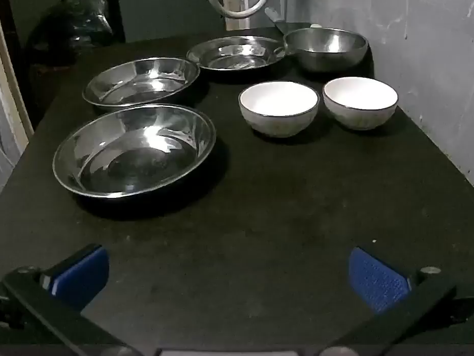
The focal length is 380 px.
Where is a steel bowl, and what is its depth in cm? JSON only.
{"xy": [135, 150], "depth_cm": 39.1}
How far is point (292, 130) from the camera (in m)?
0.39
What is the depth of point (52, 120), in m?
0.49
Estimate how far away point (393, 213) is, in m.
0.29
